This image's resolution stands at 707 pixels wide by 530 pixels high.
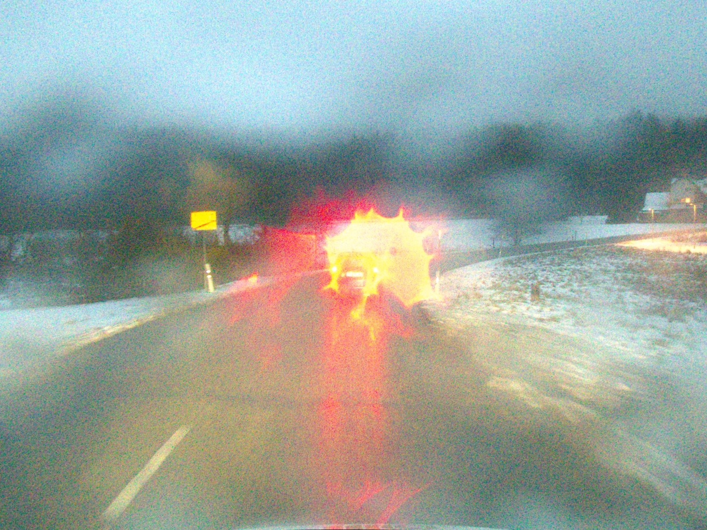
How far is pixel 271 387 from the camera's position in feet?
27.7

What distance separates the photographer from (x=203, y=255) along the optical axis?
2460 centimetres

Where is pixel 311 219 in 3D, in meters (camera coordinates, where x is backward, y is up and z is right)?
(-50.44, 3.06, -2.99)

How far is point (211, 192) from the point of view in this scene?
2449 centimetres

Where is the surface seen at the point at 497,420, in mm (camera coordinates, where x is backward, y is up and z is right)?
(-7246, -1500, 1459)

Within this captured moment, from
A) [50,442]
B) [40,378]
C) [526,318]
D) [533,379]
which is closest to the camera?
[50,442]

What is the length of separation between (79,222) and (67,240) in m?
1.76

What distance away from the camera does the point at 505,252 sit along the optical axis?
70948mm

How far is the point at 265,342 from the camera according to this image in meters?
12.3

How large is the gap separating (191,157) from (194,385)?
683 inches

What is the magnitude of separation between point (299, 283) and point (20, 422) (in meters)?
15.2

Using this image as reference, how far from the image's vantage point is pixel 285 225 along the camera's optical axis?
1863 inches

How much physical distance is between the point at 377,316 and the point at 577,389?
895 cm

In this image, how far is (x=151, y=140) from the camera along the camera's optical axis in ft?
78.4

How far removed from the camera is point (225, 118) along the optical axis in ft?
80.0

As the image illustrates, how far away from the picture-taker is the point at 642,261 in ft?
170

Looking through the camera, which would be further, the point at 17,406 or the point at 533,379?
the point at 533,379

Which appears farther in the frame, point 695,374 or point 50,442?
point 695,374

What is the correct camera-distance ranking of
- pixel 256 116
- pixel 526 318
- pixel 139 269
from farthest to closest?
pixel 139 269 → pixel 256 116 → pixel 526 318

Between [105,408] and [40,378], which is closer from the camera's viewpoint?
[105,408]

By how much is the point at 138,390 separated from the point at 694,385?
6.61 meters

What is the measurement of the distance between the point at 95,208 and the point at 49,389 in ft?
96.2

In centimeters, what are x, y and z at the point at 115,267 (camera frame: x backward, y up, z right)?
(-3586, -12, -1203)
